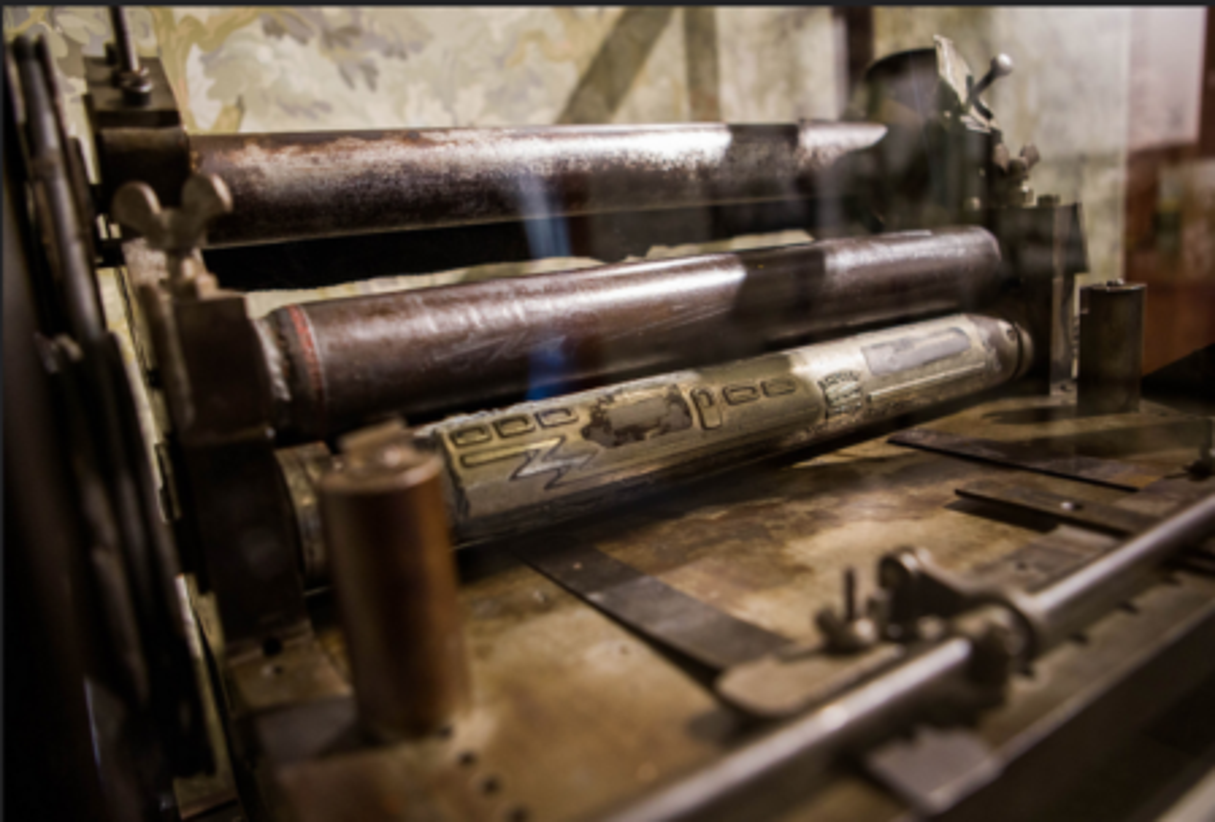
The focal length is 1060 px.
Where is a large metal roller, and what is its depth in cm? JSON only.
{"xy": [604, 325], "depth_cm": 58.1}
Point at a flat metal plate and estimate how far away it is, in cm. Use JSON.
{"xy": [653, 607], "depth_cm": 46.6}
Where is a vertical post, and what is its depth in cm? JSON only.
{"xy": [396, 582], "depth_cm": 36.7}
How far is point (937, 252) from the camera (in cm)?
73.4
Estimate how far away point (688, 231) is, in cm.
79.7
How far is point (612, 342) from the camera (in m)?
0.59
